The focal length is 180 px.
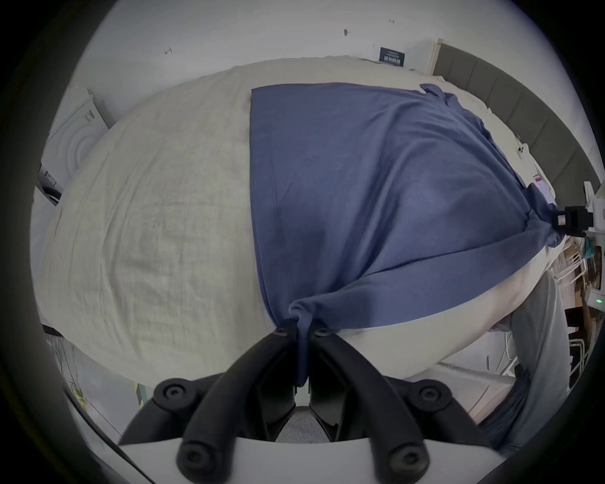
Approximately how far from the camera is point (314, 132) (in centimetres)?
19.7

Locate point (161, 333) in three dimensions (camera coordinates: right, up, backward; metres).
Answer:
(-0.120, -0.077, -0.107)

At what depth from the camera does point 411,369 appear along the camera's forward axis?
10.5 centimetres

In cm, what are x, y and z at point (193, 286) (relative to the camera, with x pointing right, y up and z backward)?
(-8.8, -3.5, -12.4)

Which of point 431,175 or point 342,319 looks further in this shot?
point 431,175

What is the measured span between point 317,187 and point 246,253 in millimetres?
85

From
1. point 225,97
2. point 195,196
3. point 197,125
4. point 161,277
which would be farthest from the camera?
point 225,97

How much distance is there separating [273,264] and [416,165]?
0.194 m

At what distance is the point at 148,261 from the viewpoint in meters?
0.131

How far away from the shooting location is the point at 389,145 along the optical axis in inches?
7.30

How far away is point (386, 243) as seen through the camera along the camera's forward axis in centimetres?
13.6

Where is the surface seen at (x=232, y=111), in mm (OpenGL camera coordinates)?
(-121, 226, -237)

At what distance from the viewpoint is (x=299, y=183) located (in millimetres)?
160

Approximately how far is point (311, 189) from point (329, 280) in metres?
0.082

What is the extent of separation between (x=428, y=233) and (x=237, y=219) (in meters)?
0.173

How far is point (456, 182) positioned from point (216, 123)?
1.171ft

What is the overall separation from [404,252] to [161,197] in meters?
0.260

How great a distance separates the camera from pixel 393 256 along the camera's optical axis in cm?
13.2

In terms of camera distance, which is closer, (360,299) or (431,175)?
(360,299)

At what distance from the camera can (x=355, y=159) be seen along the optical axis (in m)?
0.172

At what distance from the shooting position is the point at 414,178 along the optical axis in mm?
163

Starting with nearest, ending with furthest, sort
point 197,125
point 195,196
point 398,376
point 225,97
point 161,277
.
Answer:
point 398,376 < point 161,277 < point 195,196 < point 197,125 < point 225,97

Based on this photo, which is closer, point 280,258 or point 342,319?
point 342,319
